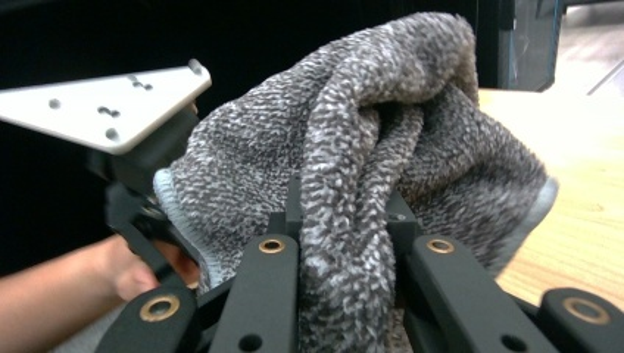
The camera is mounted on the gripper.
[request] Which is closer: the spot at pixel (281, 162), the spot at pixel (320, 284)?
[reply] The spot at pixel (320, 284)
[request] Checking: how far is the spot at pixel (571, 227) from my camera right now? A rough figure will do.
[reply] 29 cm
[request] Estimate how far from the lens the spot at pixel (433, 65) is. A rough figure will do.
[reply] 9 cm
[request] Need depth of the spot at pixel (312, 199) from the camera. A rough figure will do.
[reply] 8 cm
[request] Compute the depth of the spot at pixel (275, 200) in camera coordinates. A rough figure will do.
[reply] 10 cm
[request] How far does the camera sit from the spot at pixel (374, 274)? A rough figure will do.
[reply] 7 cm
